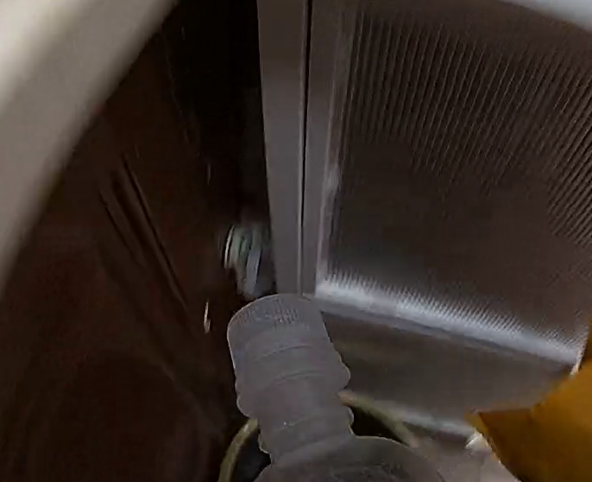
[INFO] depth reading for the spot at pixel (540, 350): 0.412 m
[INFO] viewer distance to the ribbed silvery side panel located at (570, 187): 0.256 m
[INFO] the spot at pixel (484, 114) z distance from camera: 0.238 m
